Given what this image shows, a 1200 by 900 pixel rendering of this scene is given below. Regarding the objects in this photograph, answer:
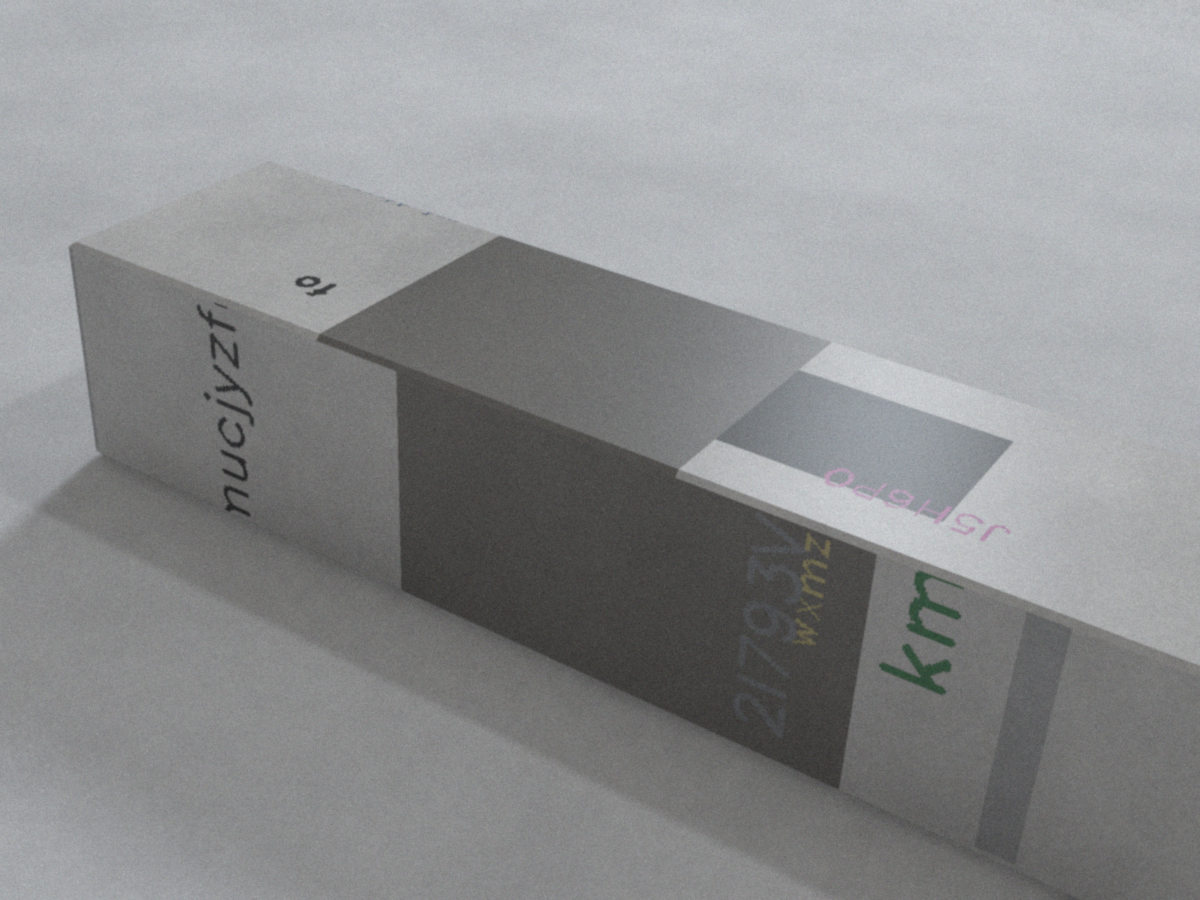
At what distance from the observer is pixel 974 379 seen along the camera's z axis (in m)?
0.304

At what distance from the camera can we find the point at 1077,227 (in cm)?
36.6

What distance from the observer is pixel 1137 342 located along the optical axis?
31.9cm

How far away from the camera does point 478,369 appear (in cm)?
22.0

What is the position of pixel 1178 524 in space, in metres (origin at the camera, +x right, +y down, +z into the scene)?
(0.069, 0.009, 0.195)

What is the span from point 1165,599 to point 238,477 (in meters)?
0.136

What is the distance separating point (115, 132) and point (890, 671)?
265mm

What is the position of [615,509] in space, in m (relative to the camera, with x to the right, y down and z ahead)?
(0.002, 0.008, 0.209)

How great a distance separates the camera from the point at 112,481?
0.859 feet

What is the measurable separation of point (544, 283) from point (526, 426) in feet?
0.127

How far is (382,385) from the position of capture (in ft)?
0.732

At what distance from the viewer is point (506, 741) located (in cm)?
21.4

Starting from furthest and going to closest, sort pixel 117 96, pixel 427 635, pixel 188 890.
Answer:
1. pixel 117 96
2. pixel 427 635
3. pixel 188 890

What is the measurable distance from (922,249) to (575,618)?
0.536 ft

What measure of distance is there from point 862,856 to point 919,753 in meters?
0.014

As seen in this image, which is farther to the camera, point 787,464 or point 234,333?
point 234,333

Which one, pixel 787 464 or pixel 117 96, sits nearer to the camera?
pixel 787 464

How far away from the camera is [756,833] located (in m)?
0.202

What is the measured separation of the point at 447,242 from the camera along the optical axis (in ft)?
0.834

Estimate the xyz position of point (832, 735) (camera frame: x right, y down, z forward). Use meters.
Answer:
(0.029, 0.035, 0.204)

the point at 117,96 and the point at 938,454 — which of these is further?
the point at 117,96

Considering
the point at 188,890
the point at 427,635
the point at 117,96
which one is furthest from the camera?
the point at 117,96

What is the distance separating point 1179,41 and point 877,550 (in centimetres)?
35.7
